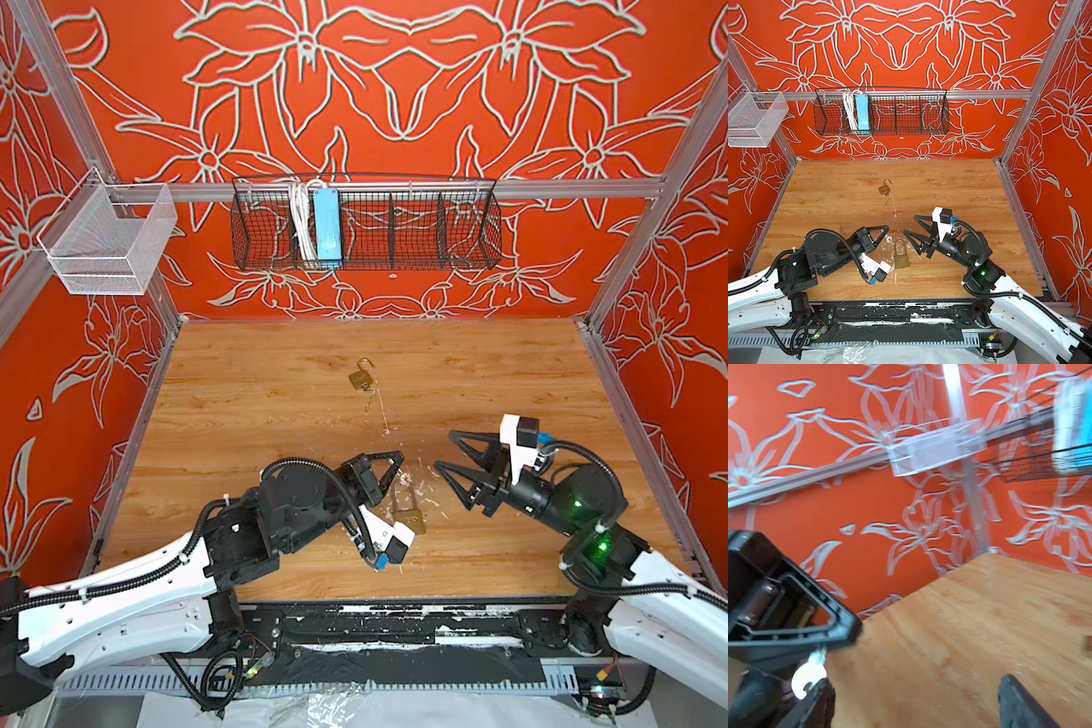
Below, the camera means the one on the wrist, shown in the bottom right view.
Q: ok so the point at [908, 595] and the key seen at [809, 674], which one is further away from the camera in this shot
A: point at [908, 595]
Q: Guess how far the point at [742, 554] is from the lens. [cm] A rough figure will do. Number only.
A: 16
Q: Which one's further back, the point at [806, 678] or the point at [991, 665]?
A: point at [991, 665]
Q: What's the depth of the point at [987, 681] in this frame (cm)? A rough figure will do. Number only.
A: 42
